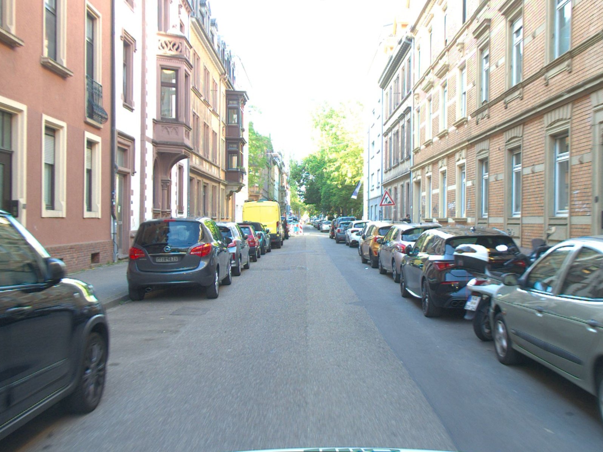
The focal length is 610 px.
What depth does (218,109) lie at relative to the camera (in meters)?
41.8

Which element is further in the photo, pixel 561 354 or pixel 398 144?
pixel 398 144

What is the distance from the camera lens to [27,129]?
13.2m

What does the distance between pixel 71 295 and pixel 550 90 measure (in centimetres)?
1334

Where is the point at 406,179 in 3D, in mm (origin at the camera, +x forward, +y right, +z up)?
(36353, 6311, 2649)

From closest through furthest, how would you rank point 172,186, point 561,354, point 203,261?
point 561,354, point 203,261, point 172,186

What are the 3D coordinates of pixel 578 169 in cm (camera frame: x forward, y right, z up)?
(1334, 616, 120)

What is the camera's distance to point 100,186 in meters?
18.0

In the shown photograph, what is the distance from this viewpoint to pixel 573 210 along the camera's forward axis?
44.4 ft

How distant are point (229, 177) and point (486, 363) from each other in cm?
4025

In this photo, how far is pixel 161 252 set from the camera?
38.6 feet

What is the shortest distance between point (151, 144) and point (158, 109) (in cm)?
169

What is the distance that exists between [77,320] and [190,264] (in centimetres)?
712

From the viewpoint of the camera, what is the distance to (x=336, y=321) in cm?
965

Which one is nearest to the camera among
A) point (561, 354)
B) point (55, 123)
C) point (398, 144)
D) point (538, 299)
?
point (561, 354)

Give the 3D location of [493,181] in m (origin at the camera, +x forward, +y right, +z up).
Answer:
(19.39, 6.19, 1.37)

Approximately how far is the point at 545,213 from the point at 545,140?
1.74 metres

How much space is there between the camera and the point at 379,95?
49.6 m

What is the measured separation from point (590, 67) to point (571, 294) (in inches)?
359

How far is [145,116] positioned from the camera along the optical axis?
22431 mm

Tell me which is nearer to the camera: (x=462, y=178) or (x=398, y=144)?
(x=462, y=178)

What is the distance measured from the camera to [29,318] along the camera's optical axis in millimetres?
3933

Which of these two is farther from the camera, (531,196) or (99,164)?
(99,164)
